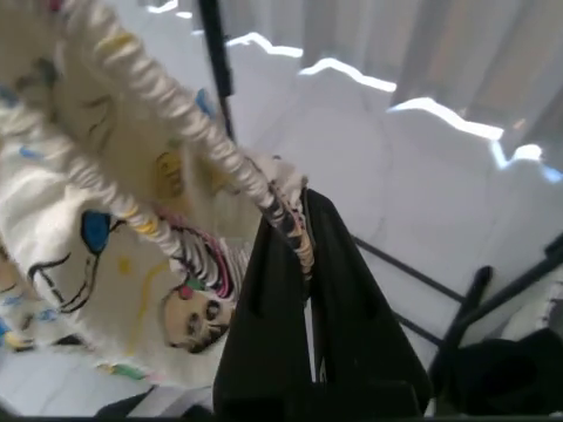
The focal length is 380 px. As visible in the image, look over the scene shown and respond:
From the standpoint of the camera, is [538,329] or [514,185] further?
[514,185]

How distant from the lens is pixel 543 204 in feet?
4.01

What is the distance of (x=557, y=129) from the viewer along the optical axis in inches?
47.73

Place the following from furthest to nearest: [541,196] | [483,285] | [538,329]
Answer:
[541,196], [483,285], [538,329]

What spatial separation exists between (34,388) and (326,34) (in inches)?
58.85

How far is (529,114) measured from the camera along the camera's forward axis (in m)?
1.22

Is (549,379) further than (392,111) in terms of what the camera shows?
No

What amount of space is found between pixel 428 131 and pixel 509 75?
0.949 ft

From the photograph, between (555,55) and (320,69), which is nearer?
(555,55)

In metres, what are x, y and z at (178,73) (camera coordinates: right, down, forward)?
(-0.426, -0.570, 1.553)

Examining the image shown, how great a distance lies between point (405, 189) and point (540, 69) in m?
0.51

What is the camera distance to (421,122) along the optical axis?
1397 millimetres

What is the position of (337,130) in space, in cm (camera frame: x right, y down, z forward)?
(20.0, -29.1, 139.0)

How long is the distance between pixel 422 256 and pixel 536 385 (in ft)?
2.18

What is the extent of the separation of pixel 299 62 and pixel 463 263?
98.8 centimetres

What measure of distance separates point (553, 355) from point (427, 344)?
51.6 centimetres

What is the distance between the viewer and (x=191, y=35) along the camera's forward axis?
166.5cm

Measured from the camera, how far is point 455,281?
1.10 meters

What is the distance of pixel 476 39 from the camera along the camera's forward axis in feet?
3.88

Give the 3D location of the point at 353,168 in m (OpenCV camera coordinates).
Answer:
(0.243, -0.145, 1.305)

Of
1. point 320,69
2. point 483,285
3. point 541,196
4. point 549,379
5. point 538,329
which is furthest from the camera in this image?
point 320,69

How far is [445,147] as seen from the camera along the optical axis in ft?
4.40

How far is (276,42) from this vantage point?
1.63 meters
